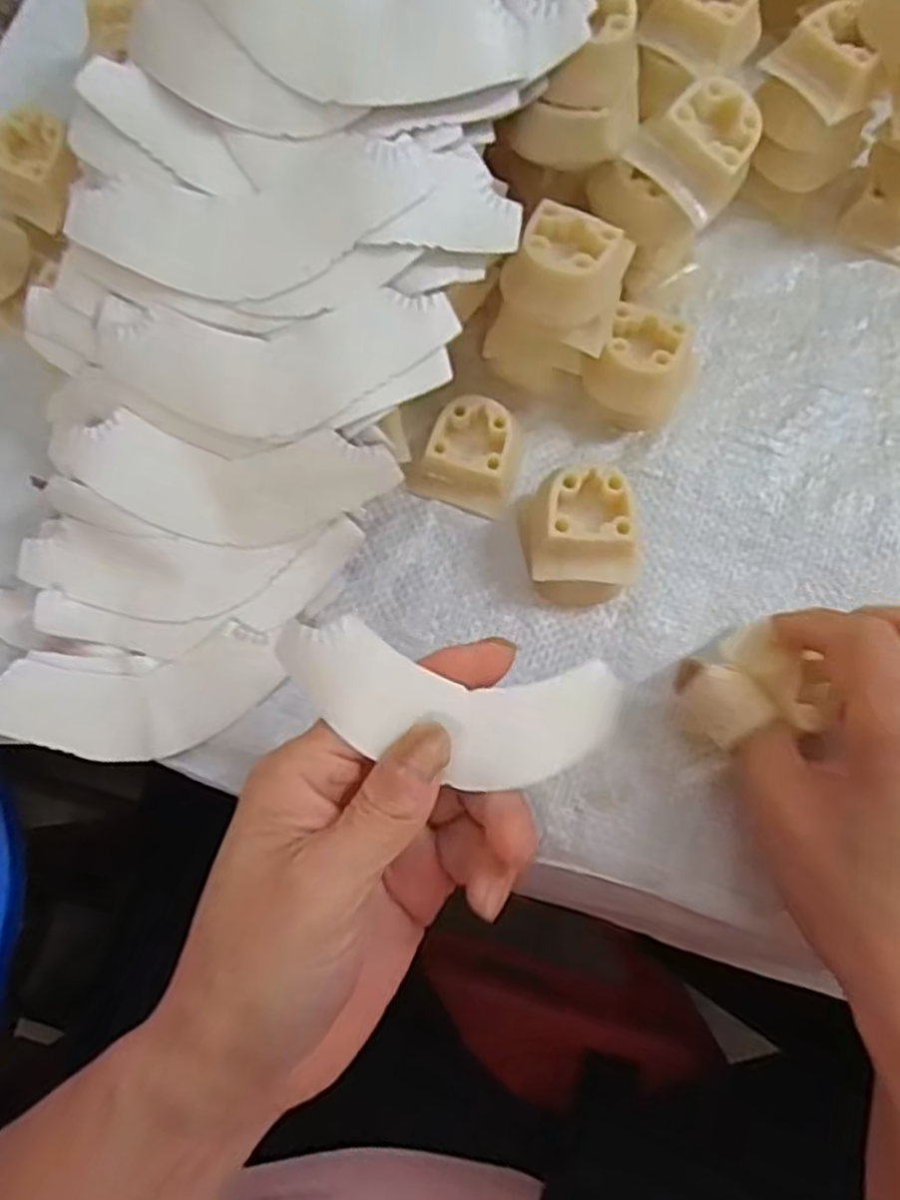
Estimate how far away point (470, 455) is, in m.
0.29
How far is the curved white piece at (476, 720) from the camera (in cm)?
22.7
